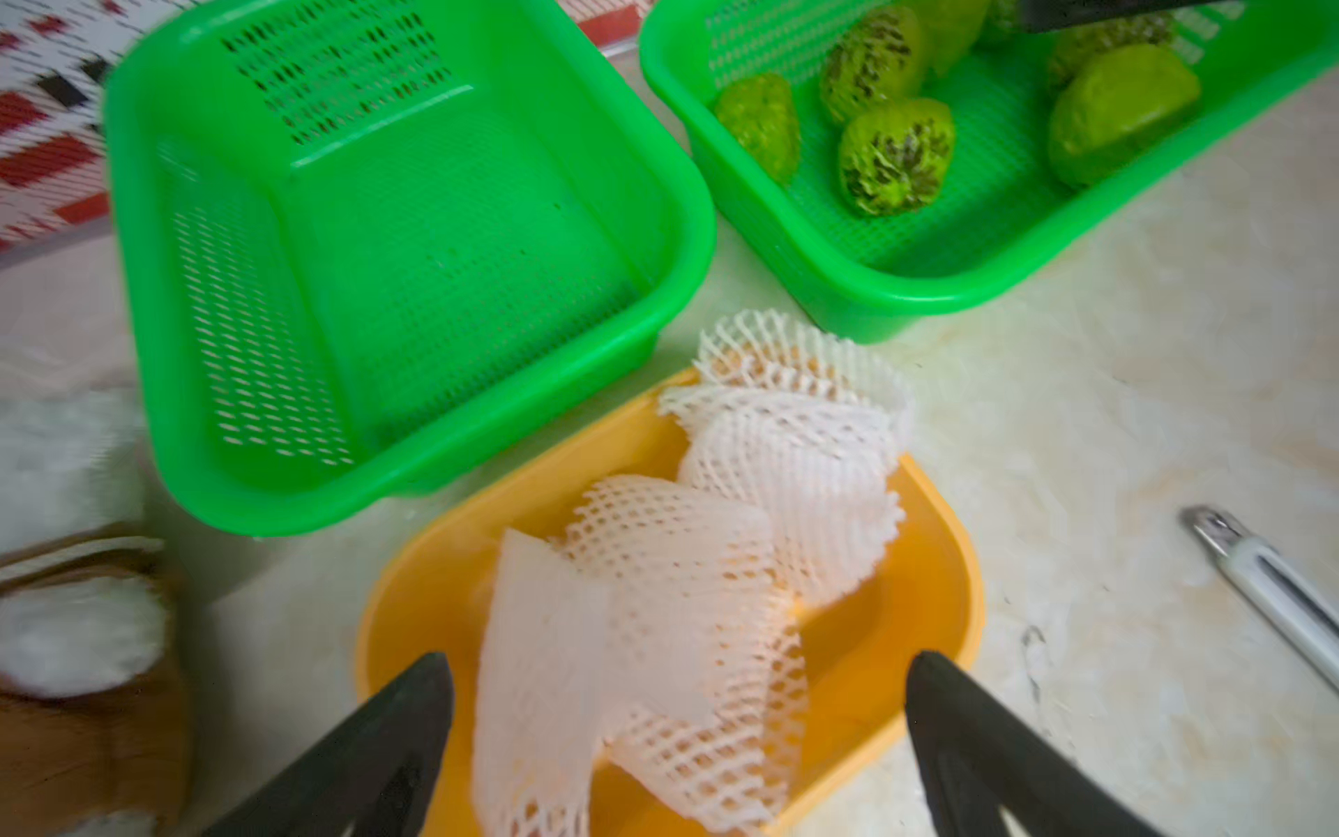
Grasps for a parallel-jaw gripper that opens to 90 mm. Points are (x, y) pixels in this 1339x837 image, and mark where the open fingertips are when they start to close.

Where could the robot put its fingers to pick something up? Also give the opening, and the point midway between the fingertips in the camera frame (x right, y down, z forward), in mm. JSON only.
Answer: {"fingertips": [[824, 154], [955, 179]], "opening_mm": 84, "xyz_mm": [138, -151, 307]}

